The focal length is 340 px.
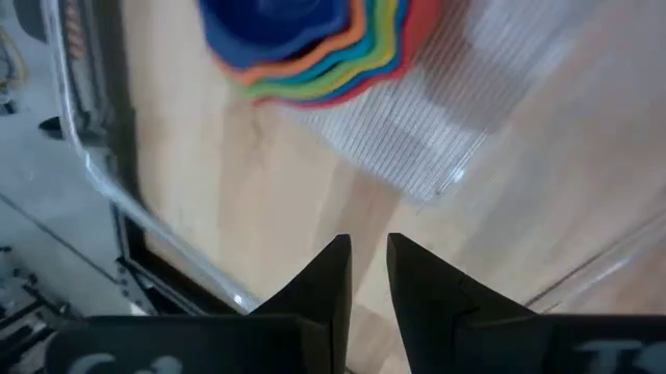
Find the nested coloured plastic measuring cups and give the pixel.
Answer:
(311, 47)

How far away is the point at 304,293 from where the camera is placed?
0.07m

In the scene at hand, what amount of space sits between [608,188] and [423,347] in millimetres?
121

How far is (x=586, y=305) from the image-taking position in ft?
0.54

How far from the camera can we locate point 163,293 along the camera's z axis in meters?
0.33

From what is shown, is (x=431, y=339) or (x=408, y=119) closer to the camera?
(x=431, y=339)

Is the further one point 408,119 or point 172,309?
point 172,309

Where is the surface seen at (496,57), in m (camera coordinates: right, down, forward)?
(0.067, -0.055, 0.139)

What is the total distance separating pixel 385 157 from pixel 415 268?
0.361 feet

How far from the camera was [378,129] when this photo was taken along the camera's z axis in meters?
0.18

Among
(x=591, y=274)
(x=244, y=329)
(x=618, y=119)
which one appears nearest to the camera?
(x=244, y=329)

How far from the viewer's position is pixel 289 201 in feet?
0.76

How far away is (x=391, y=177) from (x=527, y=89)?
0.08 m

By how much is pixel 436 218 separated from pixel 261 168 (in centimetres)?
11.9

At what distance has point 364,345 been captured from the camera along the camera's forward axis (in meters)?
0.26

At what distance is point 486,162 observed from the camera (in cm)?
15.9

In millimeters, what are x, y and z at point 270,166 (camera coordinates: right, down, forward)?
(-44, -16, 226)

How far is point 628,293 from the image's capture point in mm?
153
